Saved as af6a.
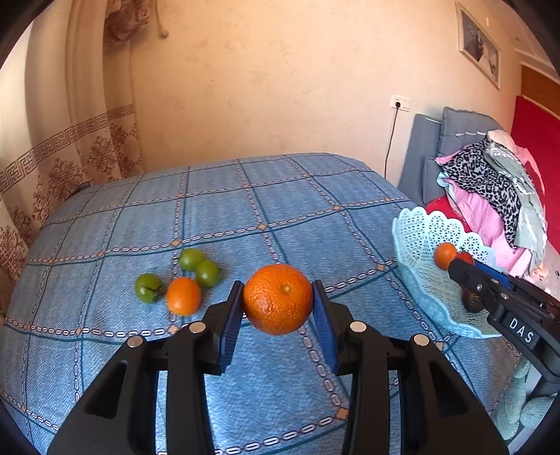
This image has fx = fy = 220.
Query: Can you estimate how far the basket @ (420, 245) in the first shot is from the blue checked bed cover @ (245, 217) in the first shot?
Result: 267 millimeters.
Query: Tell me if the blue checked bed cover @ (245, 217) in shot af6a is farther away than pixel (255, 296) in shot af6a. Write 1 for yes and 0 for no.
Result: 1
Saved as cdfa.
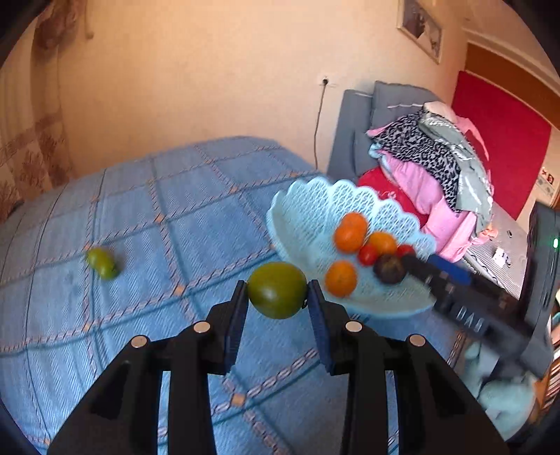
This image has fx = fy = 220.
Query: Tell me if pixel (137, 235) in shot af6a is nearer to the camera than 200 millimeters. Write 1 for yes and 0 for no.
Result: 0
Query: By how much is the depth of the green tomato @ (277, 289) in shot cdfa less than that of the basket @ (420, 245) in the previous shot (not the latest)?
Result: 154 millimeters.
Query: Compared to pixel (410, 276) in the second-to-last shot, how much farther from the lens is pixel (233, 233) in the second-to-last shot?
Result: 133 millimeters.
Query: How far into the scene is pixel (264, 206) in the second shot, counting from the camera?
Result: 323 millimeters.
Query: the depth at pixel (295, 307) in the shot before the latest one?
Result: 99 millimeters.
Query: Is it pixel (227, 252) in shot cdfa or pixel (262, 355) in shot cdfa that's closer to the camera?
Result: Pixel (262, 355) in shot cdfa.
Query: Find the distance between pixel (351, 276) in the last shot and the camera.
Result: 192 millimeters.
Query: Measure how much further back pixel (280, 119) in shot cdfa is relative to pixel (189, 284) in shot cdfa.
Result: 967 millimeters.
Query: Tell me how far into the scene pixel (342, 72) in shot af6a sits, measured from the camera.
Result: 892 millimeters.
